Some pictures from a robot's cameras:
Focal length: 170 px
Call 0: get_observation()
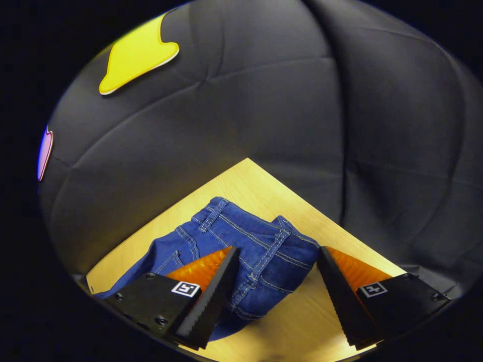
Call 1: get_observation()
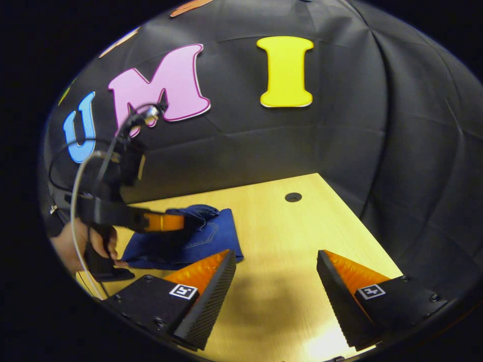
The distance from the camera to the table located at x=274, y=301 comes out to 20.2 cm.
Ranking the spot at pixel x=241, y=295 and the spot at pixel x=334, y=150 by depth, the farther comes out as the spot at pixel x=334, y=150.
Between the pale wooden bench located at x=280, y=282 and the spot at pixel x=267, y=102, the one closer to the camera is the pale wooden bench located at x=280, y=282.
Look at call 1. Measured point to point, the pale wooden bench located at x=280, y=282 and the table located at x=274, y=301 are 4.7 cm apart.
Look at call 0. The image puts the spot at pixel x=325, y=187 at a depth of 46.9 cm.
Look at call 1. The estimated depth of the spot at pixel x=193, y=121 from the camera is 46.1 cm.
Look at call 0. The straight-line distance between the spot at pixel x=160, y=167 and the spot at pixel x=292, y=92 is 34.9 cm.
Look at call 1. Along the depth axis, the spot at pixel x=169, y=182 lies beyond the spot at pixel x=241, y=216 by 14.4 cm.
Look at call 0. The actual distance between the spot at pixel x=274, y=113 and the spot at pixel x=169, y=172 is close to 27.8 cm.
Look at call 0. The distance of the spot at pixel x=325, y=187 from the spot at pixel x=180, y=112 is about 47.0 cm.
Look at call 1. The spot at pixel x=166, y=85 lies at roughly 37.9 cm from the camera.
